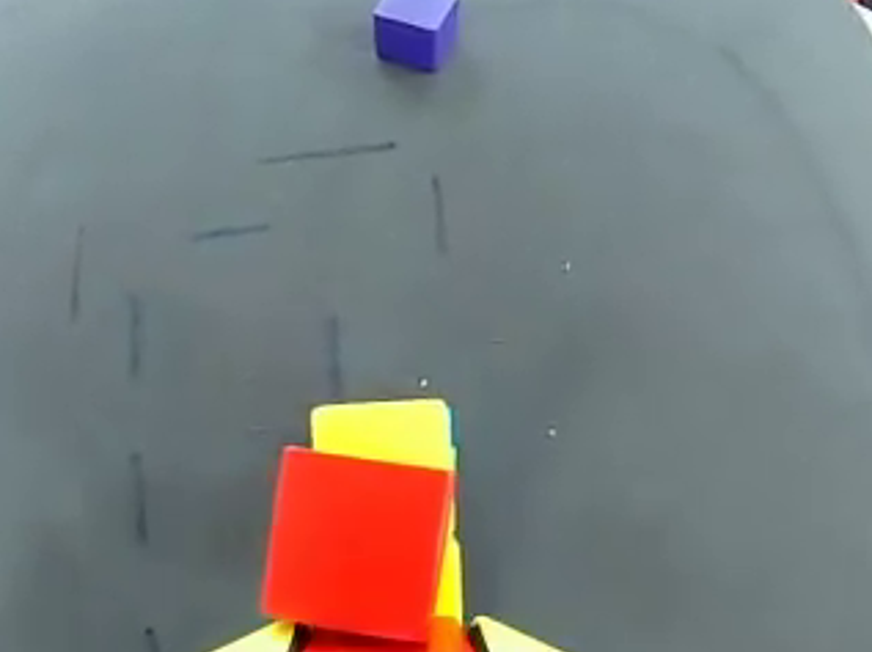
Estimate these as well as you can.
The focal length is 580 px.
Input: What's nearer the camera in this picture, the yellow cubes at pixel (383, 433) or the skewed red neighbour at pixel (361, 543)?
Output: skewed red neighbour
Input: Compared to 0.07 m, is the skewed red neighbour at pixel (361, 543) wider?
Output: No.
